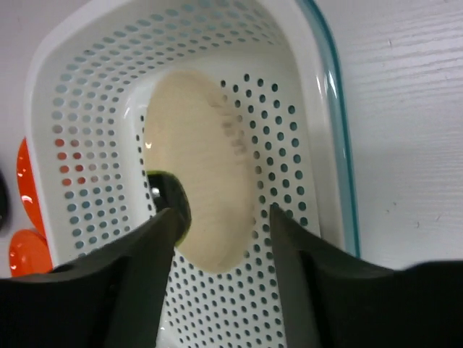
Q: What lateral offset do the fingertips have to make up to be aligned with the orange plate seen at (27, 192)? In centimeters, please. Roughly is fine.
A: left: 29 centimeters
Q: From this vantage point, how far off is the orange plate seen at (27, 192)? In centimeters, please. Roughly is fine.
A: about 40 centimeters
